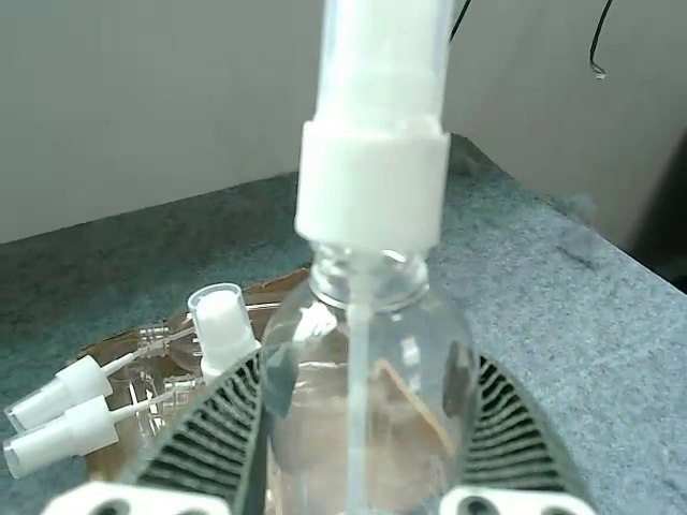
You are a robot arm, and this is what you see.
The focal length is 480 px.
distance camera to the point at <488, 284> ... 384mm
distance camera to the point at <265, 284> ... 311mm
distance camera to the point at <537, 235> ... 435mm
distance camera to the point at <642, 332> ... 355mm
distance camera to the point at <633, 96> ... 718mm
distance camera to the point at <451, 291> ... 376mm
